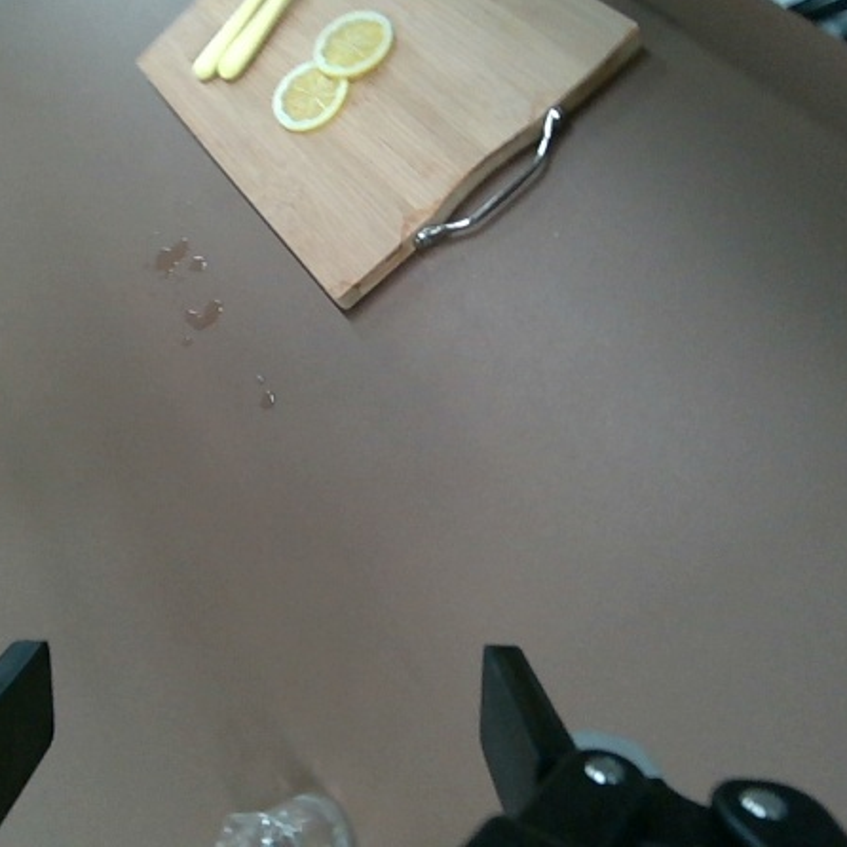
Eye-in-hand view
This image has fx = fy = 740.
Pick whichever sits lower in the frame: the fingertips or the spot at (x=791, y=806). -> The spot at (x=791, y=806).
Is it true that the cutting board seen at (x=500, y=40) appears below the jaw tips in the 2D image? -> No.
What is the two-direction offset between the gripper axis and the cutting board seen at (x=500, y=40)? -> Right: 12.6 cm, up: 24.7 cm.
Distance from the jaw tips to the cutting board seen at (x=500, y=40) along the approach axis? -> 32.6 cm.
